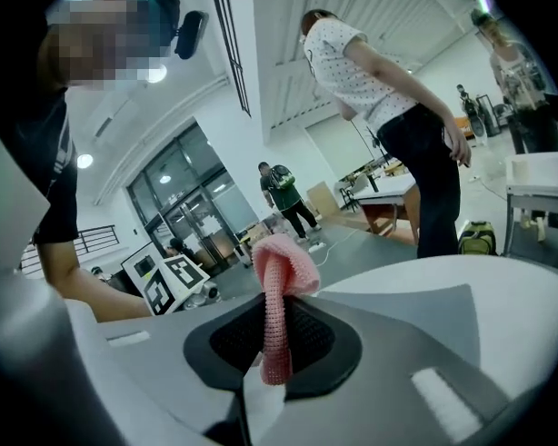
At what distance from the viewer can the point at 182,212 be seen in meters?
3.65

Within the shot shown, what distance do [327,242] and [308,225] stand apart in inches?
46.63

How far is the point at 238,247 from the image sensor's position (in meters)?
3.00

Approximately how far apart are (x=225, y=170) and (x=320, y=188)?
271.8cm

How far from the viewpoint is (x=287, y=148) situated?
348.1cm

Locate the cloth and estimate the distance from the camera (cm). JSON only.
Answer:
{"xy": [277, 302], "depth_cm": 8.8}

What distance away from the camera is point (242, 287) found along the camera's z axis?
2.26 m

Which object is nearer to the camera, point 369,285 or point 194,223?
point 369,285

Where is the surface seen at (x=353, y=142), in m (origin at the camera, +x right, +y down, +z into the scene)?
(2.275, -2.477, 3.589)

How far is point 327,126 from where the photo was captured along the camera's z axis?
137.94 inches

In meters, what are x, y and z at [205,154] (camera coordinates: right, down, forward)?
(-2.139, -2.026, 3.504)

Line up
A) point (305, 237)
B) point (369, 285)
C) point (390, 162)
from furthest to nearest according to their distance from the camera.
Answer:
point (390, 162) > point (305, 237) > point (369, 285)

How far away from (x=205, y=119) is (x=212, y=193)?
2.25m

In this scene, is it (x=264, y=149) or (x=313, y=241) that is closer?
(x=313, y=241)

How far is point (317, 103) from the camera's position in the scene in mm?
3015

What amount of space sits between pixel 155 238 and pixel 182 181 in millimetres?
2149

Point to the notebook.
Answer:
(438,320)

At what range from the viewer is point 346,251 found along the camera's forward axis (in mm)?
1523

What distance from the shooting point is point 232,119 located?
3.21 metres
